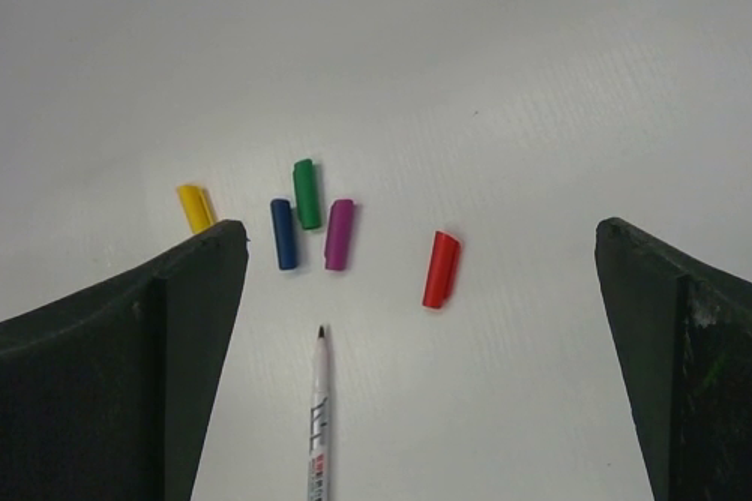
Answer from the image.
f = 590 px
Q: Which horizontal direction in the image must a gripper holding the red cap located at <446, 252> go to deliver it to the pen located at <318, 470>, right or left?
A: left
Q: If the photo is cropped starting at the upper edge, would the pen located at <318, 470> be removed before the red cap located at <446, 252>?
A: no
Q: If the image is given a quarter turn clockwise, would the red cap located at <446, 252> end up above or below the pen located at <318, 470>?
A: below
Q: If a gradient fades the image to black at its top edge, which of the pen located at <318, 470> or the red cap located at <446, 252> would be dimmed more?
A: the red cap
